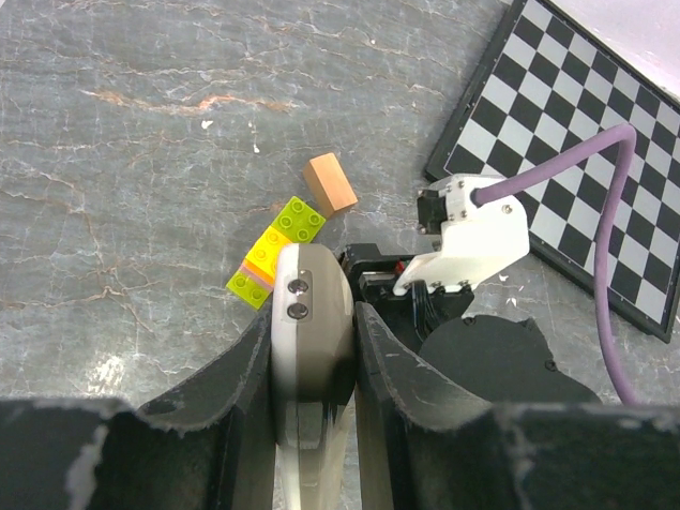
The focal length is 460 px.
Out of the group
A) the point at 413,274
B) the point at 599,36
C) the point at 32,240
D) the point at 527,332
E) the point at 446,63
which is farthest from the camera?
the point at 599,36

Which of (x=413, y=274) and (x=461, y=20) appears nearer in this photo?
(x=413, y=274)

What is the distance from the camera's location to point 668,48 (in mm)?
612

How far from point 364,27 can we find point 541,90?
20.9cm

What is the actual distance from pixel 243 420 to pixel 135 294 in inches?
12.09

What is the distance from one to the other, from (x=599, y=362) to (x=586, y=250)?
11.5 centimetres

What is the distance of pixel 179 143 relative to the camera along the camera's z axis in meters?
0.386

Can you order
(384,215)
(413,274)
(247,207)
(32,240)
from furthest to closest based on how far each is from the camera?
(384,215), (247,207), (32,240), (413,274)

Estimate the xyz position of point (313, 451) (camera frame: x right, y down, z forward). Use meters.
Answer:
(-0.007, 0.053, 0.124)

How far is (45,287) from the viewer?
323mm

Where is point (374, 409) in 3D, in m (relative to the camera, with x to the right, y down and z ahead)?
(0.006, 0.029, 0.086)

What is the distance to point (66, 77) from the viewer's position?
0.368 meters

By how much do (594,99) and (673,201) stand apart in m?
0.150

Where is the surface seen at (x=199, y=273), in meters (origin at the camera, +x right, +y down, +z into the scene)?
(-0.112, 0.015, 0.363)

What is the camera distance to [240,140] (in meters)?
0.405

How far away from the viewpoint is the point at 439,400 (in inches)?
3.02

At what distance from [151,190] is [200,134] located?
66 mm

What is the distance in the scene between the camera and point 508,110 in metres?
0.496

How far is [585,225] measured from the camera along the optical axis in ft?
1.607

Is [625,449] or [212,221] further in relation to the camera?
[212,221]

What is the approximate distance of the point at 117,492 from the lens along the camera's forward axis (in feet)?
0.115

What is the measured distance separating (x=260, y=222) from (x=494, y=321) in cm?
24.2
